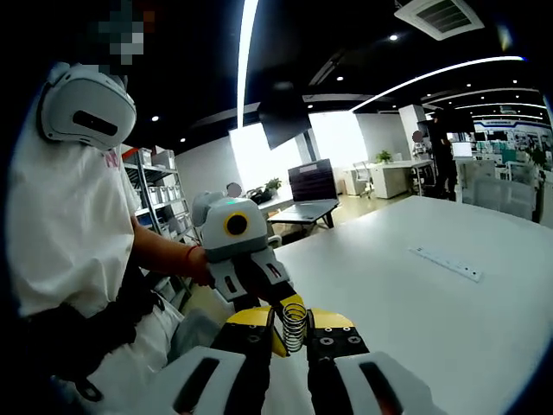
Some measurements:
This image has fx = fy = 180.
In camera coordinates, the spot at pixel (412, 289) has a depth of 0.4 m.
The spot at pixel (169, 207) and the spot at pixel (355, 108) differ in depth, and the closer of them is the spot at pixel (169, 207).
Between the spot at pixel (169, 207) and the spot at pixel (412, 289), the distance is 3.3 m.
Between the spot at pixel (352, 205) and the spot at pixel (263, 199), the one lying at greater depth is the spot at pixel (352, 205).
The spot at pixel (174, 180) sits 3.1 m from the camera.
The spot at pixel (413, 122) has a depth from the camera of 4.0 m.
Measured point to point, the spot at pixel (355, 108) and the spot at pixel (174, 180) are 5.2 m apart.
